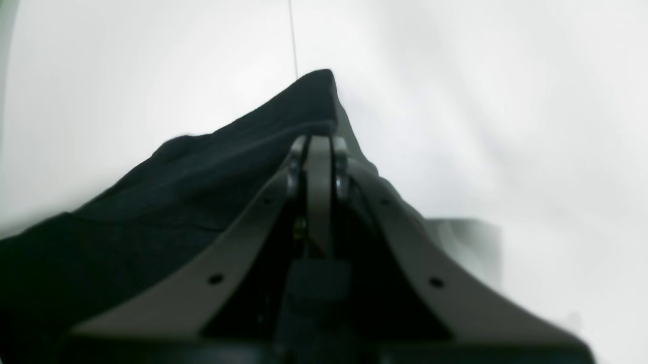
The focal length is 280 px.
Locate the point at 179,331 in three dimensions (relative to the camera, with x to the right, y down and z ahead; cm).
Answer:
(-2.4, 2.5, 4.5)

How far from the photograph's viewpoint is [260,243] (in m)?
0.070

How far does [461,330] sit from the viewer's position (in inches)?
1.83

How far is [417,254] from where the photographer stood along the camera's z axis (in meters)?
0.066

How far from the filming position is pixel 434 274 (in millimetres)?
60

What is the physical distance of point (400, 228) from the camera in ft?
0.244

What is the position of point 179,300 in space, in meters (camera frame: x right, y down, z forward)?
(-0.028, 0.022, 0.053)

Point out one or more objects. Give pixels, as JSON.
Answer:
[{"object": "T-shirt", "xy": [177, 192]}]

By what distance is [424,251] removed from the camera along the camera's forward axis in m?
0.067

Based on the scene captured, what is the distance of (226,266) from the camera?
0.062 metres

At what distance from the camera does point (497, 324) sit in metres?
0.048
